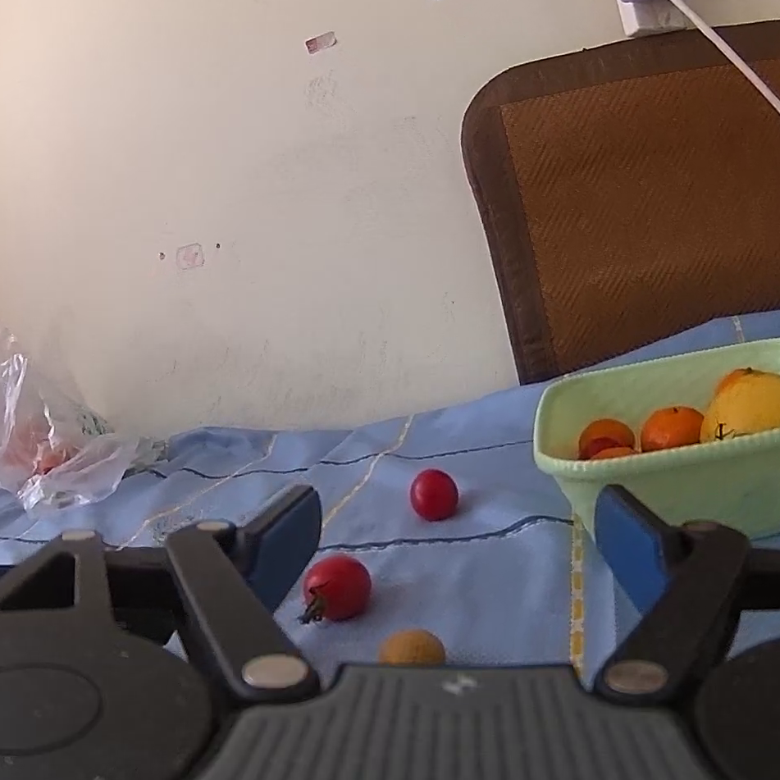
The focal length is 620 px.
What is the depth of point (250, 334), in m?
0.62
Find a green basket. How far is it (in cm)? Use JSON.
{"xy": [772, 482], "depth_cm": 21.7}
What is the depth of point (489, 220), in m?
0.52
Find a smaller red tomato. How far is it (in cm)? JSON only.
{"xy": [435, 497], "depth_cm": 33.7}
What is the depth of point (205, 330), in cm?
62.6
